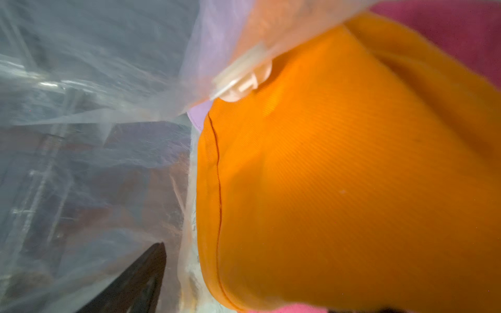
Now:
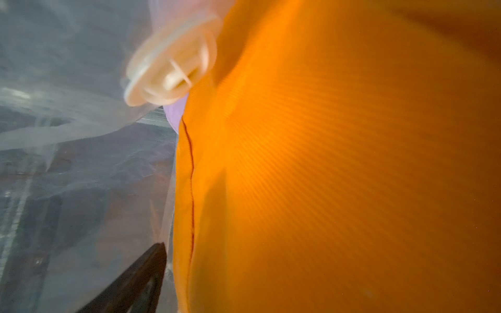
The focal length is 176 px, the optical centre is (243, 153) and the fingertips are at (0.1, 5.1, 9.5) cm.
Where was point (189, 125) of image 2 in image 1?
[215, 121]
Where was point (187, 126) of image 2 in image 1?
[213, 121]
